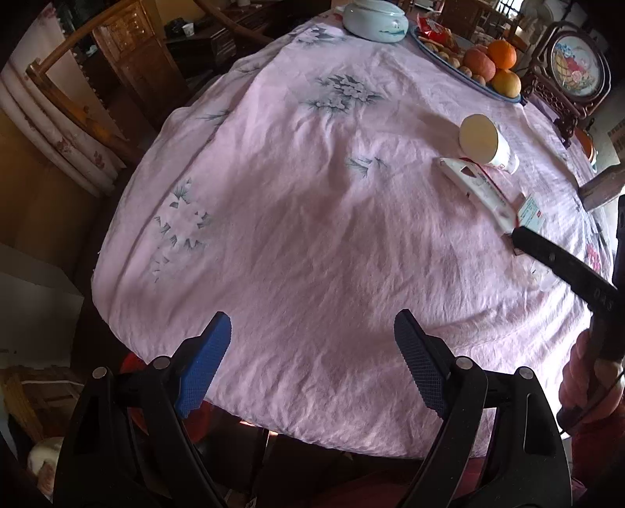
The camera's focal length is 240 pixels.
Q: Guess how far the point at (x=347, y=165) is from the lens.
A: 0.237m
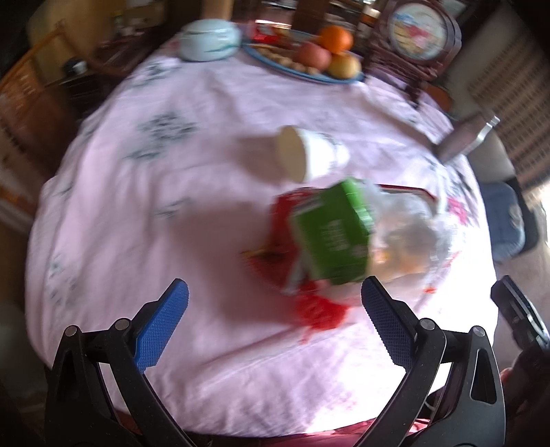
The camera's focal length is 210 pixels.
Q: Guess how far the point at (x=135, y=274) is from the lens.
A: 0.192m
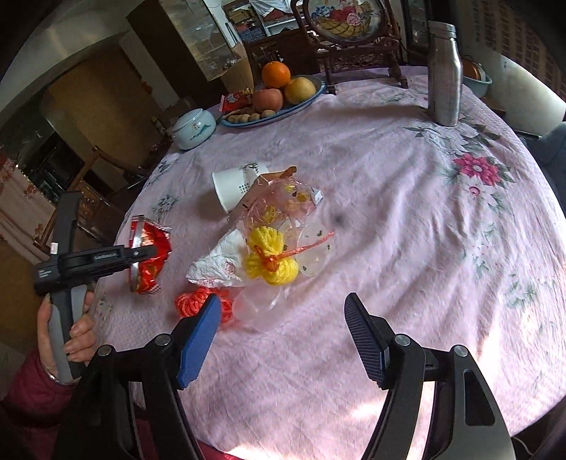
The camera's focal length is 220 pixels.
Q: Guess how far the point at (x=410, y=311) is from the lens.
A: 0.178m
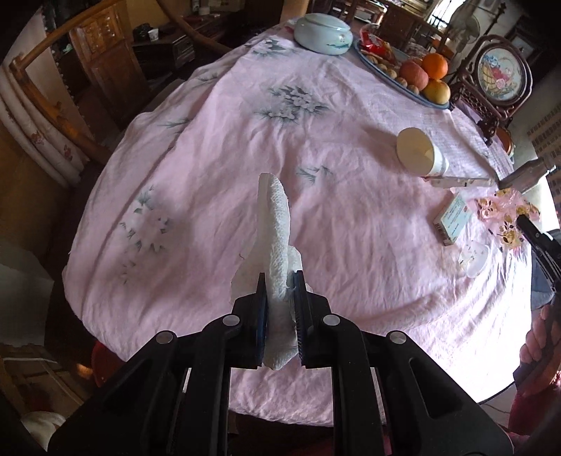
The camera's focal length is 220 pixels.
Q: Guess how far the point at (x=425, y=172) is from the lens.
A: 0.245m
